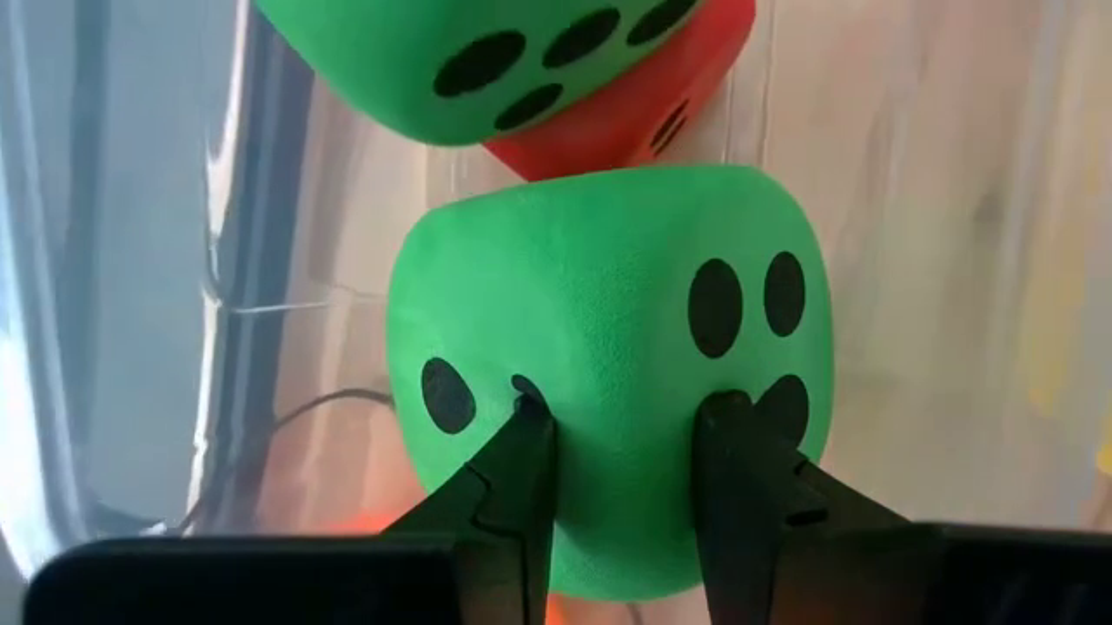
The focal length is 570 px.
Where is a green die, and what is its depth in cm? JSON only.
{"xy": [612, 292], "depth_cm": 8.4}
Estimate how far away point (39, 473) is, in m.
0.308
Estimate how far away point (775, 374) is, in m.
0.106
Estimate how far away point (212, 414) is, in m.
0.277
